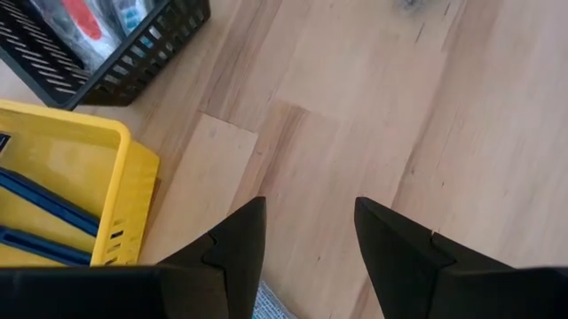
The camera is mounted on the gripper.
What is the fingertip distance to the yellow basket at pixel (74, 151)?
My estimate: 177 millimeters.

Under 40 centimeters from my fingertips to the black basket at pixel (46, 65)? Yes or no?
Yes

